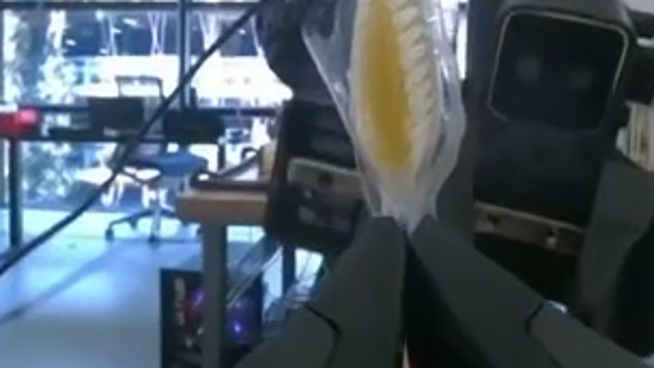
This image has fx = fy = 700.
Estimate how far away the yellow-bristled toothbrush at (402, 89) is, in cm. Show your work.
Physical span: about 1.4 cm
Edge pixels: (351, 89), (439, 89)
Apparent span = 439 - 351 = 88 px
Depth = focal length * physical span / apparent span = 700 * 1.4 / 88 = 11.1 cm
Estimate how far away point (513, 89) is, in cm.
24.2
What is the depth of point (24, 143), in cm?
425.7
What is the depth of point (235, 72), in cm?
434.8
